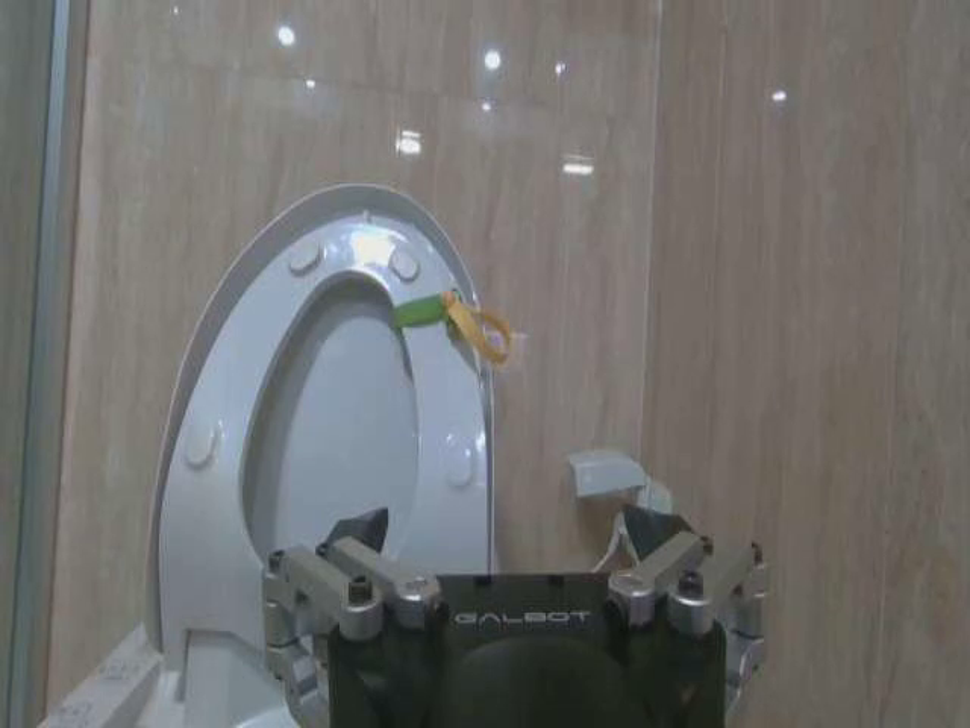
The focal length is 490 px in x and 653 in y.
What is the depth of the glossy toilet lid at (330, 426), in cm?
56.0
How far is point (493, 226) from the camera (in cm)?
91.1
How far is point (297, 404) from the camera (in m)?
0.62
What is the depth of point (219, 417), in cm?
56.1
